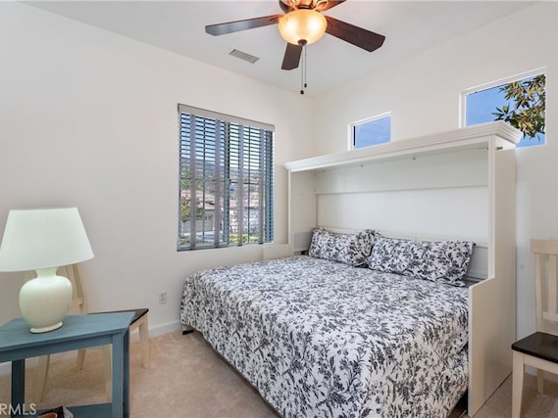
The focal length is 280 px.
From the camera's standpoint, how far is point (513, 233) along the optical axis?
2.12 m

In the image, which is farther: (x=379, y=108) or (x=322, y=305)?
(x=379, y=108)

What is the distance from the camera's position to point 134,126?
2635 mm

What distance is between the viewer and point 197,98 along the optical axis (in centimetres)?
298

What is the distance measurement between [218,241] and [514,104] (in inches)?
119

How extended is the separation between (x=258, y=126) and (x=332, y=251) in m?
1.73

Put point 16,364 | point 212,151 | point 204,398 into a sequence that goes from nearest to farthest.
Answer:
point 16,364, point 204,398, point 212,151

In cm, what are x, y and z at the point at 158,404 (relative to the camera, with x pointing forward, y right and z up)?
(178, -76, -123)

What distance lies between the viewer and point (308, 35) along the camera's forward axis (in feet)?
5.37

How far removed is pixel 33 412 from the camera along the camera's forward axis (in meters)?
1.50

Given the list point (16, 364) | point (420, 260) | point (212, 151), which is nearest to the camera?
point (16, 364)

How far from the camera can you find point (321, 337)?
1.38m

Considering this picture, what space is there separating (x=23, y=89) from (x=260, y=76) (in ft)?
7.13

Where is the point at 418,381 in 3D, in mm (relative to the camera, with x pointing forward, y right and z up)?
(1365, 685, -847)

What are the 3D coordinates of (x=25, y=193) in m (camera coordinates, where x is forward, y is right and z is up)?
(2.18, -1.93, 0.12)

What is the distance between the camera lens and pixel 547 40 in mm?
2034

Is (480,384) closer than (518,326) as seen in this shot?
Yes

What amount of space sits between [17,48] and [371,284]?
10.7 ft

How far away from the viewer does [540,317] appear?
184 cm

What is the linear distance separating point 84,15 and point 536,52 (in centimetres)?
355

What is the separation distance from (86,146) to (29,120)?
1.27ft

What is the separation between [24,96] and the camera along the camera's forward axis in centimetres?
217
